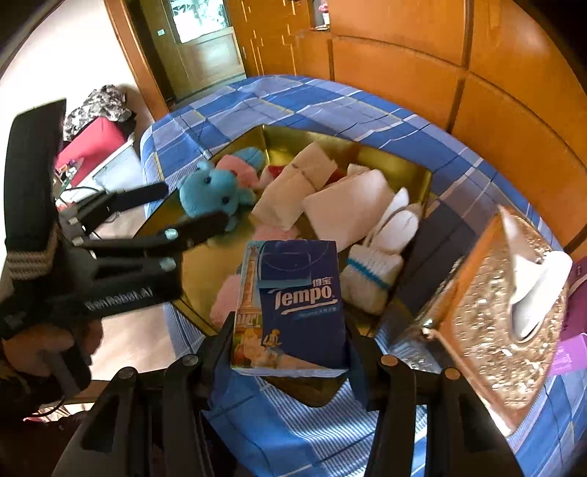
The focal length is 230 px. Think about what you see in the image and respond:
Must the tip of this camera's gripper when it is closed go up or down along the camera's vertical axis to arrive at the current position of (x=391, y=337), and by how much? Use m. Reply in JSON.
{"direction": "down", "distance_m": 0.039}

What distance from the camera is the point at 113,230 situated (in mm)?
1075

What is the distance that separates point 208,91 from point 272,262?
11.392 ft

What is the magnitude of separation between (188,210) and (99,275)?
0.173 metres

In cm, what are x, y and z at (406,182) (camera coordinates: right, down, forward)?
(15.5, -9.6, 25.4)

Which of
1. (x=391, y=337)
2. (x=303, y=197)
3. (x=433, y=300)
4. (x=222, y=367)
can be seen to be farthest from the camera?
(x=303, y=197)

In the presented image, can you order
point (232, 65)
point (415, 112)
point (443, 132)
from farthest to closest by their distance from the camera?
point (232, 65) > point (415, 112) > point (443, 132)

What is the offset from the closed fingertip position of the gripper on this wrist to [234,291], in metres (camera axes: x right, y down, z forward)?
(-0.047, -0.006, 0.060)

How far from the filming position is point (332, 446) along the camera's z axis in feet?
0.468

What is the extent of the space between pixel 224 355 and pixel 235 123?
50.0cm

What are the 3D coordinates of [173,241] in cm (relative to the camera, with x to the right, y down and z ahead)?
(-6.0, -0.8, 10.8)

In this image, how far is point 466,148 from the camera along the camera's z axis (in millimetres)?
305

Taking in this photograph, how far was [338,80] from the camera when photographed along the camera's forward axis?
51.1 cm

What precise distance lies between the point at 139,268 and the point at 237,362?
6.0 centimetres

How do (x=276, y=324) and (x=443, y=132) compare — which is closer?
(x=276, y=324)

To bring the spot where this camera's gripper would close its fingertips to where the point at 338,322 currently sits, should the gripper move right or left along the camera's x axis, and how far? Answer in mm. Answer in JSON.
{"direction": "right", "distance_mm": 22}

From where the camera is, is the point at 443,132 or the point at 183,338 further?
the point at 443,132

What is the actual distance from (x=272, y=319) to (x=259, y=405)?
0.433ft

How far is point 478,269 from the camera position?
0.361 feet

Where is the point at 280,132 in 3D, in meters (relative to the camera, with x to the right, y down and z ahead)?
(-0.011, -0.193, 0.314)

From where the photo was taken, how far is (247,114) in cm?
45.3

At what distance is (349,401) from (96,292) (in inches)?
7.81

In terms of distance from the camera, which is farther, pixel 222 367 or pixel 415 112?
pixel 415 112

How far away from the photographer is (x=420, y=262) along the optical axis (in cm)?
21.8

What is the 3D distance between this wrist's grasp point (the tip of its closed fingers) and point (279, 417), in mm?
113

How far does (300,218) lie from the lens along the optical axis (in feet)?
0.722

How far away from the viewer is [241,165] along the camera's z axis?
284 mm
